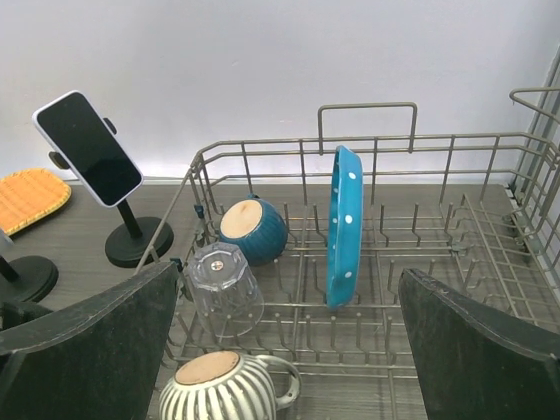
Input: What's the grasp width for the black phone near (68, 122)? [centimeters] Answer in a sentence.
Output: The physical width of the black phone near (68, 122) comes out to 7 cm.
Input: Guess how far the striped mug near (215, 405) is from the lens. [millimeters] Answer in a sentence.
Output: Along the camera's viewing axis, the striped mug near (215, 405) is 304 mm out.
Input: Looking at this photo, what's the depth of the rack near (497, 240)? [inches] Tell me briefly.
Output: The rack near (497, 240) sits 23 in from the camera.
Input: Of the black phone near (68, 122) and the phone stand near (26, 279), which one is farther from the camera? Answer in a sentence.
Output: Of the phone stand near (26, 279) and the black phone near (68, 122), the one with the larger depth is the phone stand.
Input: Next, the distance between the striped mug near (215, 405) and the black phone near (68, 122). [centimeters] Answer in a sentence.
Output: The real-world distance between the striped mug near (215, 405) and the black phone near (68, 122) is approximately 40 cm.
